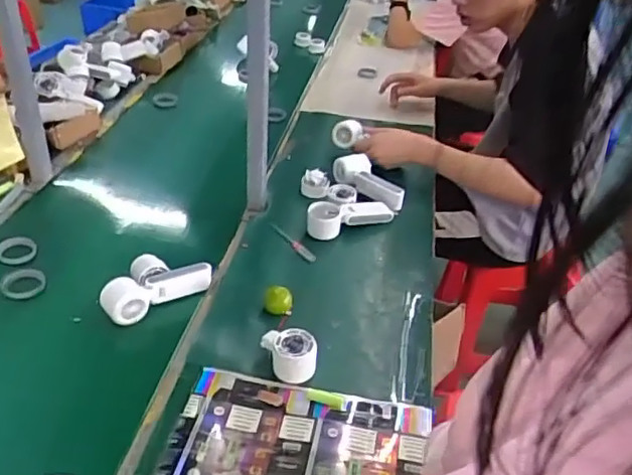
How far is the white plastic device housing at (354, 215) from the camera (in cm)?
111.3
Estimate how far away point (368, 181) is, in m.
1.169
